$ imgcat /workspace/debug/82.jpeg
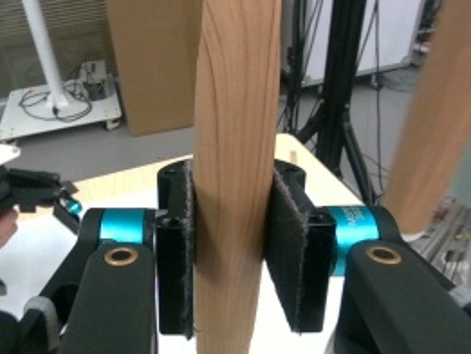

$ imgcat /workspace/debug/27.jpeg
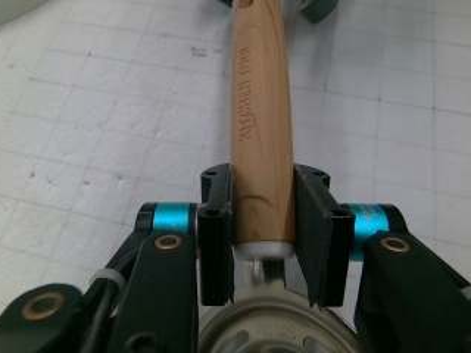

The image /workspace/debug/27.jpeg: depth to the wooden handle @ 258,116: 9.0 cm
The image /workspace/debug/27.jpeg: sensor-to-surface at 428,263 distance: 6.2 cm
